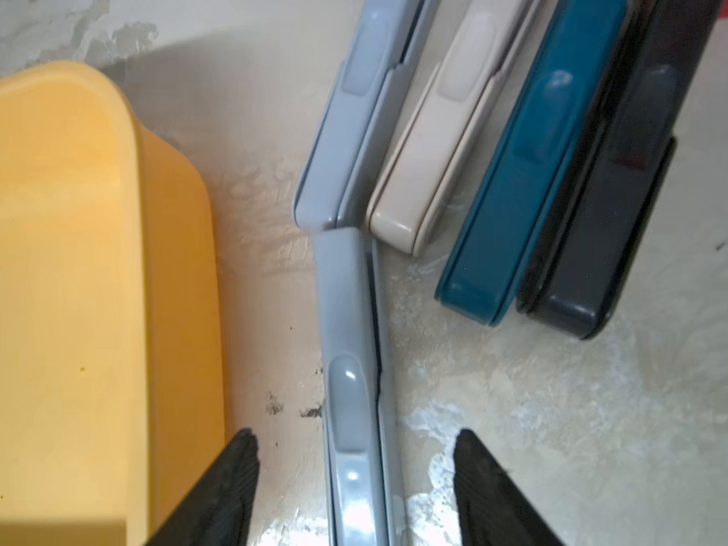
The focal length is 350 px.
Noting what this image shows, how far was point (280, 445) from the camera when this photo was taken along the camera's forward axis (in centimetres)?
17.9

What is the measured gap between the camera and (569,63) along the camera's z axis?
0.435 ft

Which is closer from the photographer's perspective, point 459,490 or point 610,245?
point 459,490

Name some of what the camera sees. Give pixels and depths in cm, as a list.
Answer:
- grey pruning plier (356, 382): 13.8 cm

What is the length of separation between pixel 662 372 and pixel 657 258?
4.4 centimetres

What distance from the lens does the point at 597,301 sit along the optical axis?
12.6cm

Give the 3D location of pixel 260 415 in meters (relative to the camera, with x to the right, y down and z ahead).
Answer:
(-0.054, 0.069, 0.183)

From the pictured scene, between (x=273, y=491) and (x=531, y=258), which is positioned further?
(x=273, y=491)

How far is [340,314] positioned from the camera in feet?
0.463

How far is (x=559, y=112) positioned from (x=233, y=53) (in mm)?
185

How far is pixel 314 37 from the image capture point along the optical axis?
7.73 inches

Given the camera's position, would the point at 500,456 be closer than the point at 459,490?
No

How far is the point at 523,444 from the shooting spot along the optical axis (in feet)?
0.510

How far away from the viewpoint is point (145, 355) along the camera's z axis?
12.3 cm

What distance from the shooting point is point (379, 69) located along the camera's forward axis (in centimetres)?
15.0

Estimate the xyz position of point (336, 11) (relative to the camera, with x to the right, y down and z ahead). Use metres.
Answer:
(-0.016, -0.140, 0.195)

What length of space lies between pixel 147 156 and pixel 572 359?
0.646 feet

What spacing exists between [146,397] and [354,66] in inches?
5.83
